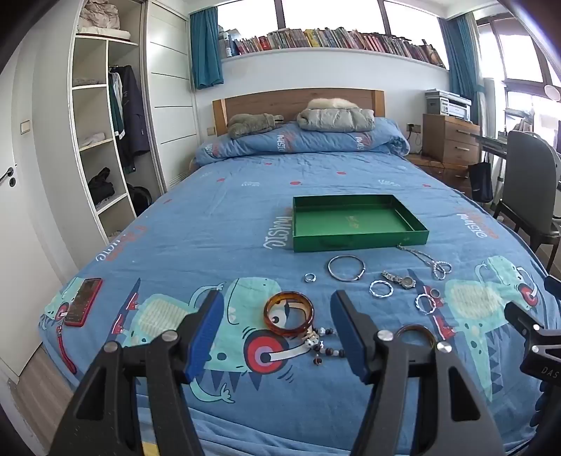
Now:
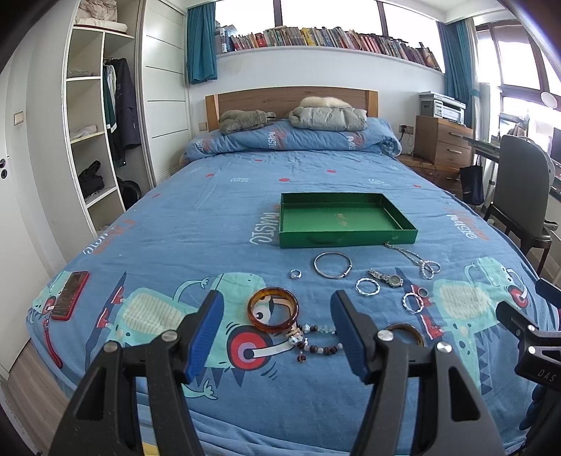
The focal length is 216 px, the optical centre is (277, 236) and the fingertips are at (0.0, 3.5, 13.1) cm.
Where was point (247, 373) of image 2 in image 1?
[264, 376]
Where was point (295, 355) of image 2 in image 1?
[311, 358]
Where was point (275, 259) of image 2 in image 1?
[289, 263]
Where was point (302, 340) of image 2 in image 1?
[318, 343]
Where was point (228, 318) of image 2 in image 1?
[244, 323]
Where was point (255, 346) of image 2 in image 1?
[272, 350]
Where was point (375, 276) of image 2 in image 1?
[388, 278]
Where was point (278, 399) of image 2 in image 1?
[294, 401]
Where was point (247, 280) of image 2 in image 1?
[262, 285]
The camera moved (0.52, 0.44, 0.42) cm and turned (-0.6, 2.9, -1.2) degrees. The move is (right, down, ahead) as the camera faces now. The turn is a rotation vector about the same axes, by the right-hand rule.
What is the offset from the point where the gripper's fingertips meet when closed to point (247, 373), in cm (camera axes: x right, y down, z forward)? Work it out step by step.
In image 1: (264, 376)
Lens distortion: too large to triangulate
Depth by eye ≈ 22.4 cm
Right of the camera ≈ -3.7 cm
Down from the camera ≈ 16.7 cm
Offset = (right, down, depth) − fingertips = (-3.7, 16.7, 22.4) − (0.0, 3.5, 13.1) = (-3.7, 13.2, 9.3) cm
Is that point where the fingertips would close? no
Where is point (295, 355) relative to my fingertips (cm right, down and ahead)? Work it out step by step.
In image 1: (311, 358)
Lens distortion: too large to triangulate
Depth by eye ≈ 24.4 cm
Right of the camera ≈ 2.3 cm
Down from the camera ≈ 15.1 cm
Offset = (right, down, depth) − fingertips = (2.3, 15.1, 24.4) − (0.0, 3.5, 13.1) = (2.3, 11.6, 11.3) cm
Is that point where the fingertips would close? no
